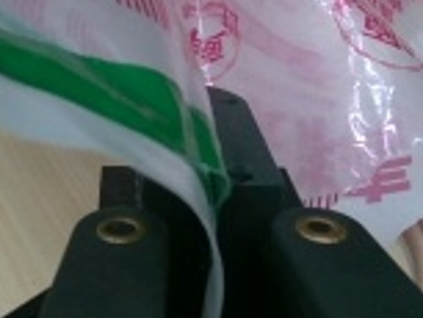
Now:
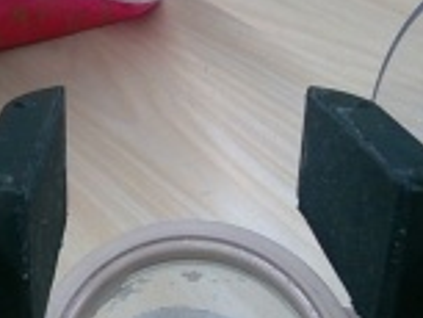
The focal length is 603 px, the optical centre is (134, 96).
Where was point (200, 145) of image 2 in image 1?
hidden
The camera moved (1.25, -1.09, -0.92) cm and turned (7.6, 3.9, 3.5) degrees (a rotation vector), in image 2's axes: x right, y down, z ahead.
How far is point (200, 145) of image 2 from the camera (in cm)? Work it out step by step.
Same point in image 1: hidden, so can't triangulate
Estimated depth ≈ 30.6 cm
